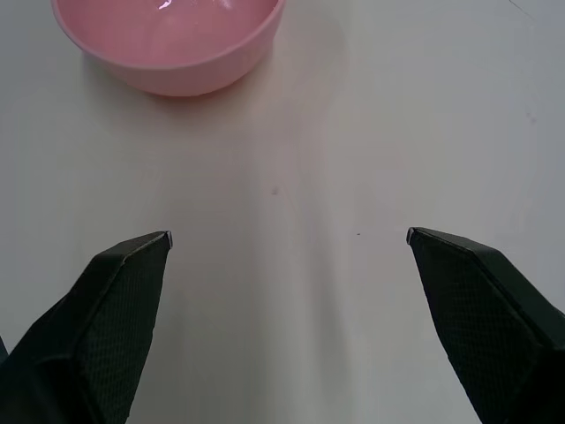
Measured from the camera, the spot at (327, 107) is 9 inches away.
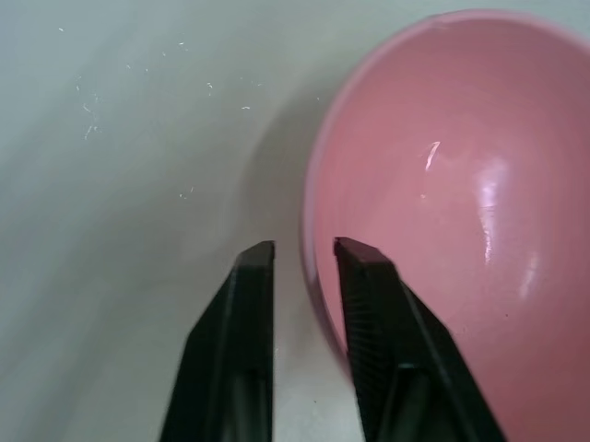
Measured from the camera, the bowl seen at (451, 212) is 6 inches away.
